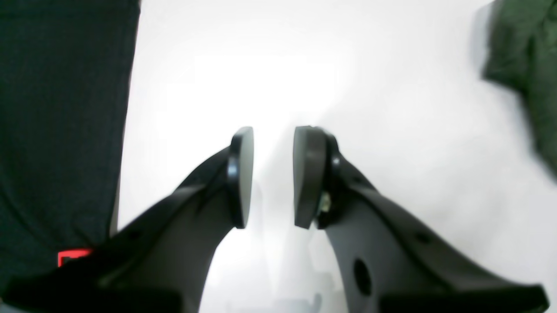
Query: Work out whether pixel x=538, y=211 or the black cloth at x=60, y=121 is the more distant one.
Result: the black cloth at x=60, y=121
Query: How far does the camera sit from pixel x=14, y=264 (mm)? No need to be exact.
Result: about 202 mm
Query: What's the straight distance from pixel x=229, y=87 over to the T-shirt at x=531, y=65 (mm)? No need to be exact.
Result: about 245 mm
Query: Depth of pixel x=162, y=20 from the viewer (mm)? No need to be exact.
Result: about 216 mm
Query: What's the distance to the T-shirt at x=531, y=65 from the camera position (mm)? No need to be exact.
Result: about 184 mm
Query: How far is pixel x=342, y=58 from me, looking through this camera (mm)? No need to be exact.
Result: about 200 mm
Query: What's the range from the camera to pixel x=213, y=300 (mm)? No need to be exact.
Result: about 193 mm
